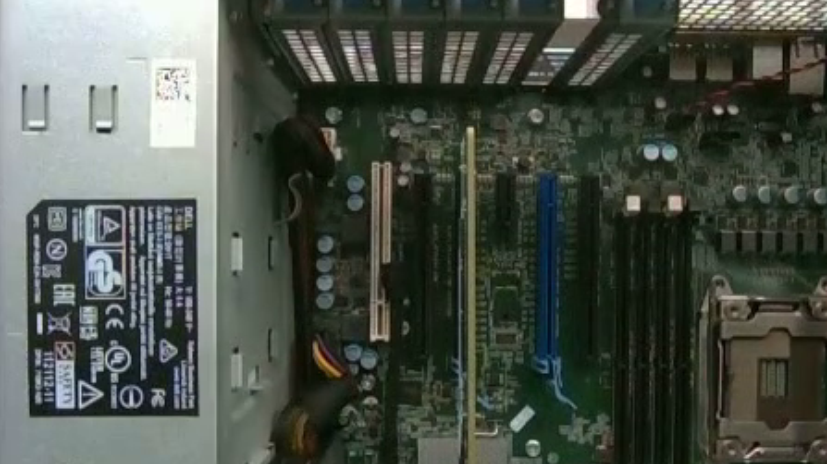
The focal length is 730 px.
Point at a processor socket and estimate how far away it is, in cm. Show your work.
Location: (772, 378)
Edges: (773, 298), (773, 463)
Size in the image = 463 - 298 = 165 px
Real size ~ 8.2 cm
Depth = focal length * real size / size in the image = 730 * 8.2 / 165 = 36.3 cm
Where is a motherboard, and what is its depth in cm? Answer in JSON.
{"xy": [648, 298], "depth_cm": 36.2}
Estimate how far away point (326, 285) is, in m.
0.354
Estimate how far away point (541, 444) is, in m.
0.364
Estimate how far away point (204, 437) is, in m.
0.216
